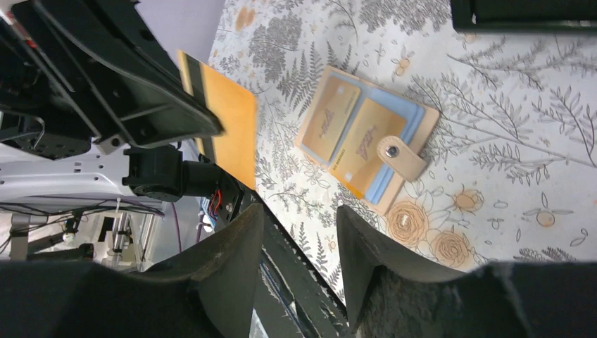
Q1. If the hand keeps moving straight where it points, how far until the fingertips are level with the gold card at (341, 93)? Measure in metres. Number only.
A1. 0.194

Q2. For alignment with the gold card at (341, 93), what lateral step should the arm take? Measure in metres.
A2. 0.043 to the right

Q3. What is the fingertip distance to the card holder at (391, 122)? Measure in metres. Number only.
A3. 0.160

